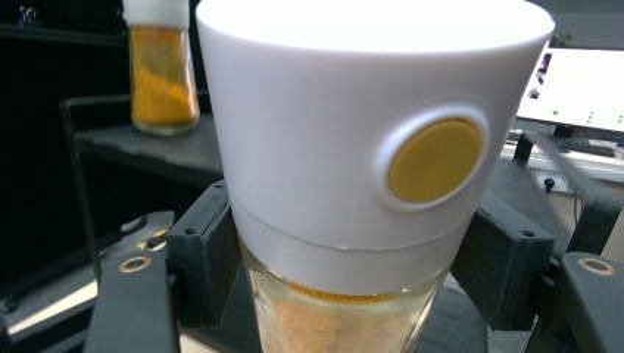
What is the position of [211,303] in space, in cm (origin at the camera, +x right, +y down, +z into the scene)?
(-2.4, 3.1, 7.7)

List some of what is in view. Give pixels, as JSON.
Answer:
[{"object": "cap", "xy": [353, 147]}]

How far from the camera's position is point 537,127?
1722 millimetres

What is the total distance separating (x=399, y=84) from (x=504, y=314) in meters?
0.067

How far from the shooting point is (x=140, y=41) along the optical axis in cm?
28.7

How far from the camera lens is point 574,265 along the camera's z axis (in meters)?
0.067

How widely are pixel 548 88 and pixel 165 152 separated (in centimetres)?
196.6

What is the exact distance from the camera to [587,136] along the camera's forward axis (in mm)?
1654

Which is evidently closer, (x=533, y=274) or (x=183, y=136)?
(x=533, y=274)

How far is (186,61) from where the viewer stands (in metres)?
0.312

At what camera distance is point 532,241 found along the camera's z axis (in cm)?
7.2

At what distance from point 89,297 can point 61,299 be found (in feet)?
0.133

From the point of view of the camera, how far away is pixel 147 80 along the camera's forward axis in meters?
0.293

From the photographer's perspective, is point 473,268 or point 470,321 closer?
point 473,268

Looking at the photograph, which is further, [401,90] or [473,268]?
[473,268]

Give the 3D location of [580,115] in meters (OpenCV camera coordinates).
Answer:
(1.336, -0.303, 1.581)

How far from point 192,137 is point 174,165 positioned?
0.070 metres

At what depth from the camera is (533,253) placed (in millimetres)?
73
